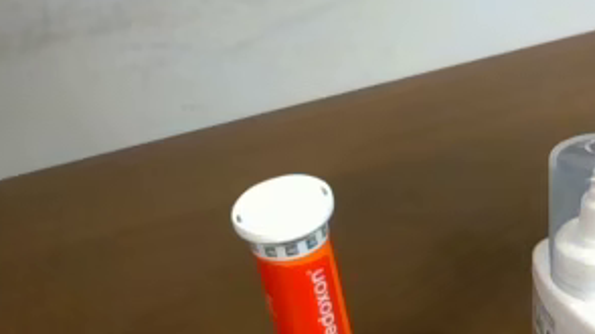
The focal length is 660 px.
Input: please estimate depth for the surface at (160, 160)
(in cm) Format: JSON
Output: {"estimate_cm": 59.3}
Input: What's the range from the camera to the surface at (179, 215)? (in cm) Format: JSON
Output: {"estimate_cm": 50.0}
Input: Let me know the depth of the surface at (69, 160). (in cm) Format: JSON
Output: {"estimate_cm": 64.1}
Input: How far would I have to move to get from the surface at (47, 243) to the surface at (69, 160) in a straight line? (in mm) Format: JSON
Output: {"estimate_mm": 153}
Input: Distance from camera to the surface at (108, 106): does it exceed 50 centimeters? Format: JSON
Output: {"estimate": true}
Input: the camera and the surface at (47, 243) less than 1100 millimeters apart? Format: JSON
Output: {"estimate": true}
